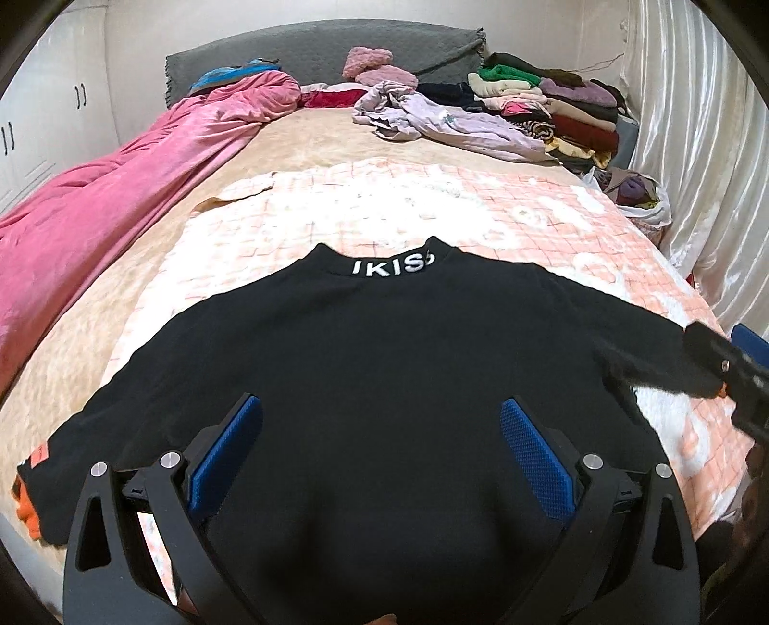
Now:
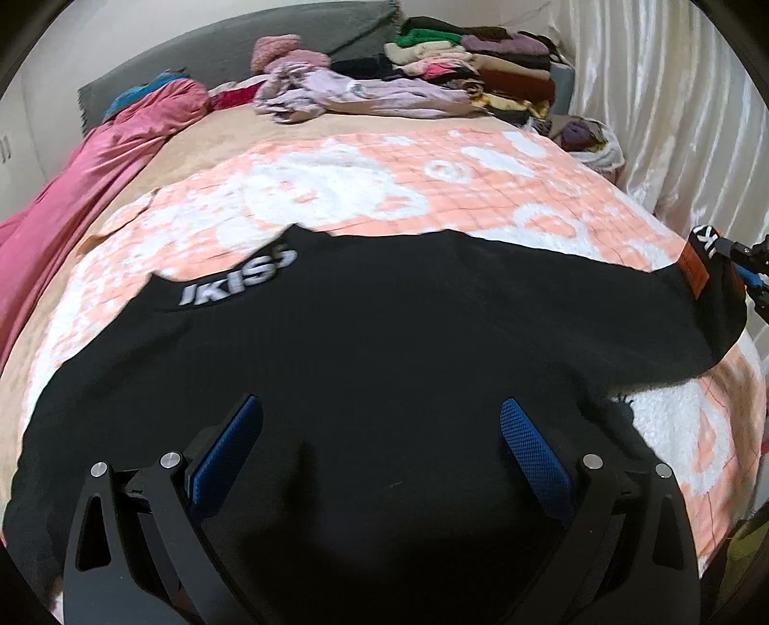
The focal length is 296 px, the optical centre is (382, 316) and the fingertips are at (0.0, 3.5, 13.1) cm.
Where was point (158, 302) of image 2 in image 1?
[330, 266]
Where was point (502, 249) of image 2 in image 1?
[567, 283]
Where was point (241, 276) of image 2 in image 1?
[401, 263]
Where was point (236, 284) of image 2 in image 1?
[397, 268]
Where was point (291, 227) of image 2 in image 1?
[431, 237]
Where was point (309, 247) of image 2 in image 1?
[444, 255]
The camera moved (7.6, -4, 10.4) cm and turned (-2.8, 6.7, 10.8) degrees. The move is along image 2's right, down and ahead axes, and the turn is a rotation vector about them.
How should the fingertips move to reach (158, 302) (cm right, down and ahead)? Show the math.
Same point in image 1: (330, 266)
Lens distortion: too large to triangulate
Estimated depth ≈ 18.1 cm
Right of the camera ≈ -17.3 cm
Down from the camera ≈ -1.1 cm
Offset = (right, down, depth) - fingertips = (-17.3, -1.1, 18.1) - (0.0, 3.5, 13.1) = (-17.3, -4.6, 5.0) cm
Between the fingers? no
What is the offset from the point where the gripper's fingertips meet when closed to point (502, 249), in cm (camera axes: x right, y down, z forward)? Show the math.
Same point in image 1: (567, 283)
Lens distortion: too large to triangulate
Estimated depth ≈ 23.3 cm
Right of the camera ≈ 10.2 cm
Down from the camera ≈ -5.8 cm
Offset = (right, down, depth) - fingertips = (10.2, -5.8, 23.3) - (0.0, 3.5, 13.1) = (10.2, -9.3, 10.2) cm
Between the fingers? no
